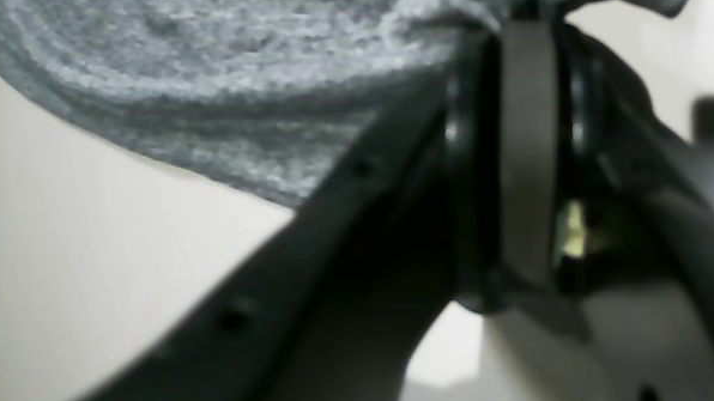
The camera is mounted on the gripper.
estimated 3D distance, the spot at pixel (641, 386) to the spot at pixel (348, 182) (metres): 0.05
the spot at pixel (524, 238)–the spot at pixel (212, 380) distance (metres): 0.05
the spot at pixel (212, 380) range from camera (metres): 0.06
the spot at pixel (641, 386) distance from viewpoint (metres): 0.08
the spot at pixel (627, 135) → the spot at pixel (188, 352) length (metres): 0.06
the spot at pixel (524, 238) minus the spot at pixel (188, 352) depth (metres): 0.03
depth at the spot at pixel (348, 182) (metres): 0.09
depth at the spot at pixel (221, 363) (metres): 0.06
